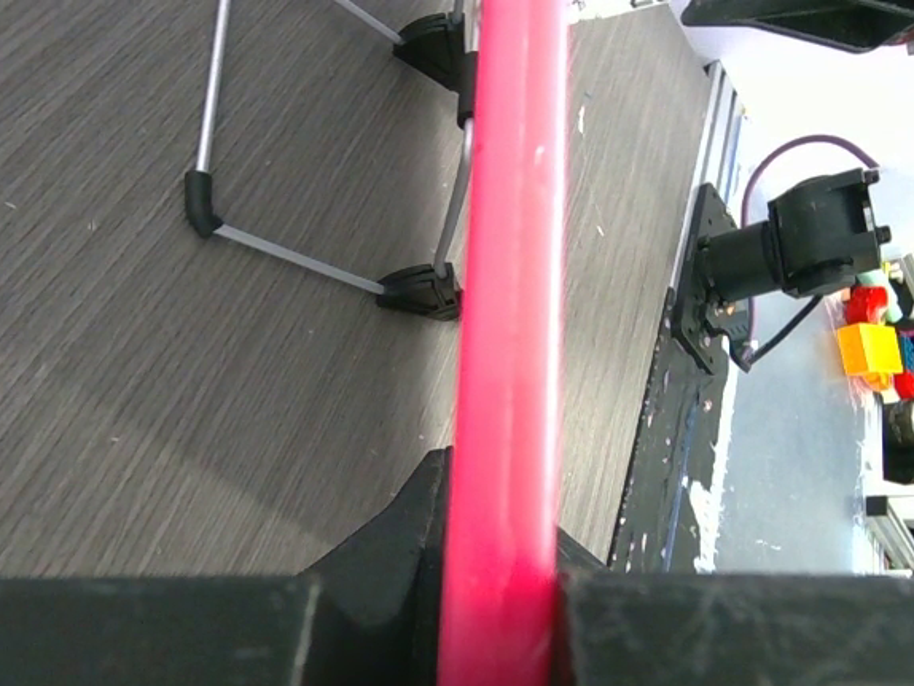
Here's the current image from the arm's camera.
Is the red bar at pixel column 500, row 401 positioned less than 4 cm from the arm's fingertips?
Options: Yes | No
No
